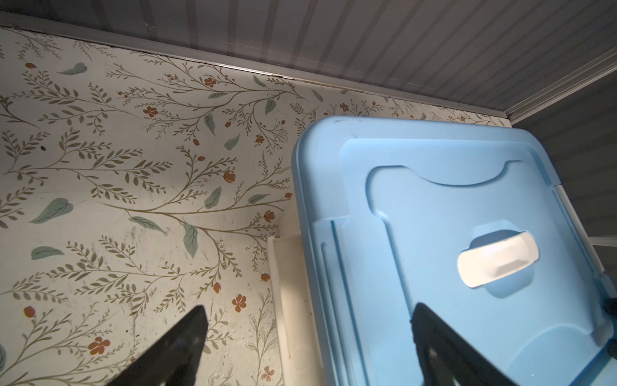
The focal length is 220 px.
Could you estimate how far point (110, 39) is from the camera?
30.2 cm
In the actual world, point (215, 309) is how far from point (262, 241)?
8.8 cm
What's the range from the camera to point (436, 269)?
15.1 cm
Find the depth of point (263, 206).
30.2 cm
Report the point-to-point distance between point (328, 144) and point (436, 269).
11.1 cm
What's the 3D distance point (263, 206) to point (110, 39)?
30.5 cm
